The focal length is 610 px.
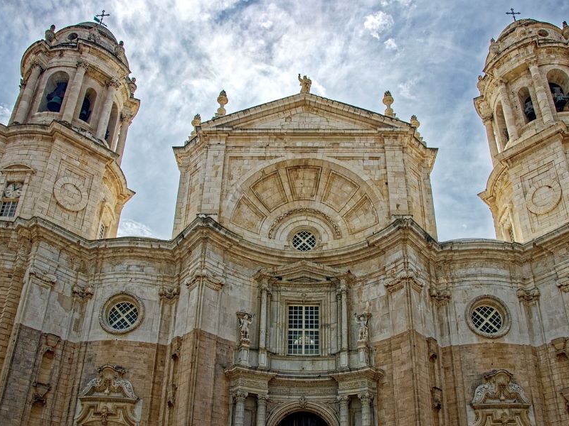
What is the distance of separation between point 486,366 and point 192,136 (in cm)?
1808

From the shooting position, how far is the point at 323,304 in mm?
25836

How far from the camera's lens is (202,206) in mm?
27361

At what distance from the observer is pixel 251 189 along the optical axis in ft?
94.5

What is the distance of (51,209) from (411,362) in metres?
17.0

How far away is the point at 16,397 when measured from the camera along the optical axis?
21.7 m

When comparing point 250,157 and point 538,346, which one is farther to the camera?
point 250,157

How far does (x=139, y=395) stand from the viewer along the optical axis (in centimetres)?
2325

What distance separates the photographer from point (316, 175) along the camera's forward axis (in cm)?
2954

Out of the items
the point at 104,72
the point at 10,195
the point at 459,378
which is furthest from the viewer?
the point at 104,72

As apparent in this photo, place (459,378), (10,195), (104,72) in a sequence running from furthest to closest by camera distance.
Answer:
1. (104,72)
2. (10,195)
3. (459,378)

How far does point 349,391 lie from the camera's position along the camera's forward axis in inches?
900

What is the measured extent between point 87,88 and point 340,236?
15.8 metres

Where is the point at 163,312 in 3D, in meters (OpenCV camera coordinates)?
(-5.01, 4.10, 25.15)

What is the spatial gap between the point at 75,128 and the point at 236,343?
13876 millimetres

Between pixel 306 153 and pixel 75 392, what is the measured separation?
1459cm

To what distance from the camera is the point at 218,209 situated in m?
27.2

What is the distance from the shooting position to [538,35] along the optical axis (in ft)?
107

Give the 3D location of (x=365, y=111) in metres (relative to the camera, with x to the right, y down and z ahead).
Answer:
(4.00, -5.05, 29.99)

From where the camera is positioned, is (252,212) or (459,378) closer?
(459,378)

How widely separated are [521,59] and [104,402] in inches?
1030

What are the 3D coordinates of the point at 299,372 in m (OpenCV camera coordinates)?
(0.58, 6.39, 24.27)

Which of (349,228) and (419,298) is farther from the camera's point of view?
(349,228)
